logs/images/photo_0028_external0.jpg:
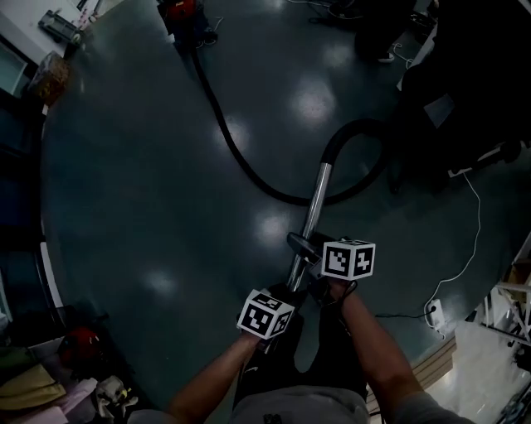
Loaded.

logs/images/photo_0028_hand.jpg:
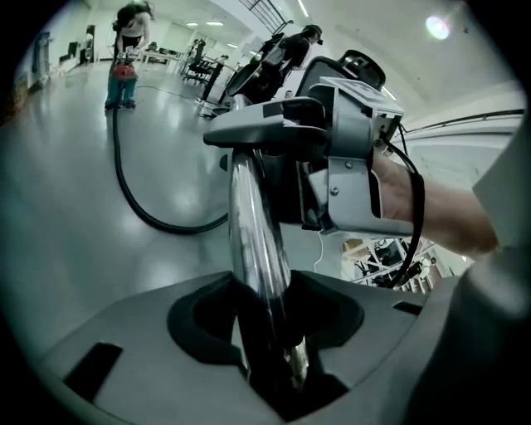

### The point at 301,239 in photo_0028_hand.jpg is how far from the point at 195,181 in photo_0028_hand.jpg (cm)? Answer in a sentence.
My estimate is 102.3 centimeters.

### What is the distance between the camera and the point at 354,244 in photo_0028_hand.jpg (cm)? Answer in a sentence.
The camera is 169.6 centimeters from the point at 354,244 in photo_0028_hand.jpg.

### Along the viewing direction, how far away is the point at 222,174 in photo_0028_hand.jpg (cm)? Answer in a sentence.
The depth is 100.5 centimeters.

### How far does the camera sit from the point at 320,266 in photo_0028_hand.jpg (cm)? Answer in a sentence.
Its depth is about 110.8 centimeters.

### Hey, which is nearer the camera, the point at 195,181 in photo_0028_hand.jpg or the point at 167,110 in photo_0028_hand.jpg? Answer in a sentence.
The point at 195,181 in photo_0028_hand.jpg is closer.

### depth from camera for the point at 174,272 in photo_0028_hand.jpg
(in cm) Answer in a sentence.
It's 48.7 centimeters away.

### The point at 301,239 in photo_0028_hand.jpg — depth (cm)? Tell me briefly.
Close to 114.2 centimeters.

